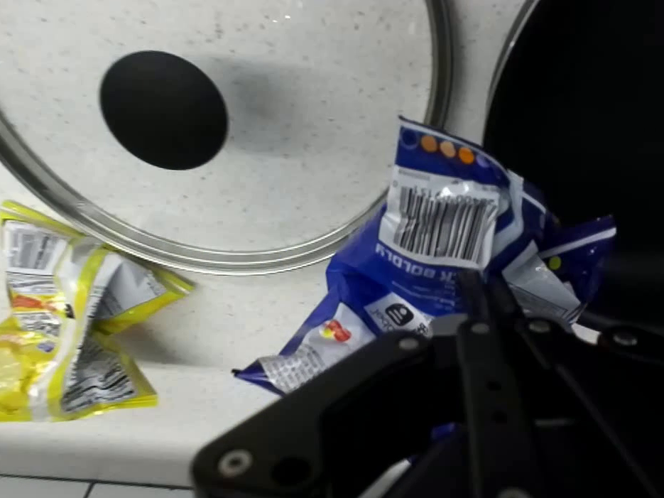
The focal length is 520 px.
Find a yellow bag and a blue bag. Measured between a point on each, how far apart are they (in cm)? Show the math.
Yellow bag: pixel (45, 334), depth ≈ 34.0 cm
Blue bag: pixel (421, 256), depth ≈ 16.8 cm
Offset in the image plane ≈ 24.1 cm
Depth offset = 34.0 - 16.8 = 17.2 cm
Distance = √(offset in the image plane² + depth offset²) = √(24.1² + 17.2²) = 29.6 cm
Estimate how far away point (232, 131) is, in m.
0.317
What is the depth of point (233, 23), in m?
0.280
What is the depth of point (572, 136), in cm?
31.0
